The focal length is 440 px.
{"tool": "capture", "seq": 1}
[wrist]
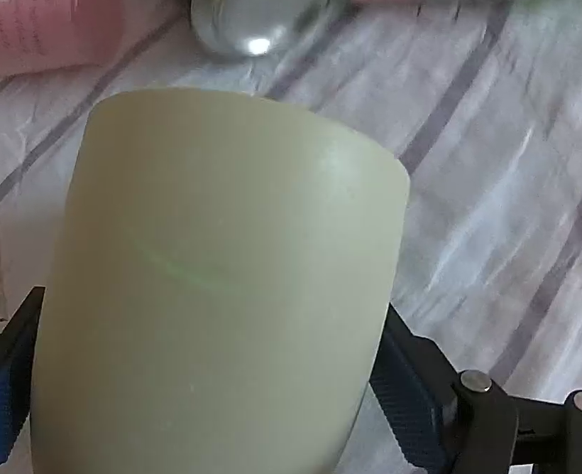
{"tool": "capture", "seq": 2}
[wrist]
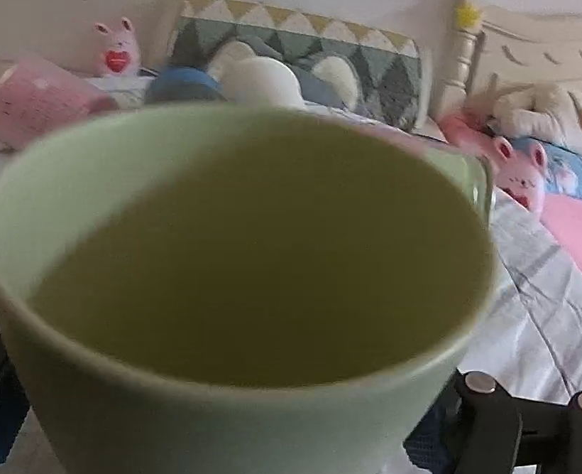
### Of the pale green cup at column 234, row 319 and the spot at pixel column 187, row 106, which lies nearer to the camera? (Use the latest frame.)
spot at pixel column 187, row 106

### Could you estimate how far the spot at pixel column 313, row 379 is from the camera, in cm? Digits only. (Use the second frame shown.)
11.4

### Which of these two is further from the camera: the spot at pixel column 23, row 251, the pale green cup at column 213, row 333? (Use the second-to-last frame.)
spot at pixel column 23, row 251

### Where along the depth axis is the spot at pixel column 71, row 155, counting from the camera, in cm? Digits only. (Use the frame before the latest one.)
17.3

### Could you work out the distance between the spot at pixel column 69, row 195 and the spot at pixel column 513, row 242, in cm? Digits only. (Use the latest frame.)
30.8

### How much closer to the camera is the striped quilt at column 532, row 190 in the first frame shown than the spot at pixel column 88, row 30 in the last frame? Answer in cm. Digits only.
106.1

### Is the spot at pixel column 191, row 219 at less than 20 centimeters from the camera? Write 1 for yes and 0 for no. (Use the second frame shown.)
1

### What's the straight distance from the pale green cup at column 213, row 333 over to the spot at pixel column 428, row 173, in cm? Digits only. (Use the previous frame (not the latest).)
11.4

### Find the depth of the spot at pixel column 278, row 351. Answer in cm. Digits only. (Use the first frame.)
7.4

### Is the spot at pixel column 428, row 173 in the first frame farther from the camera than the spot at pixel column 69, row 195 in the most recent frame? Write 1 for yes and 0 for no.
1

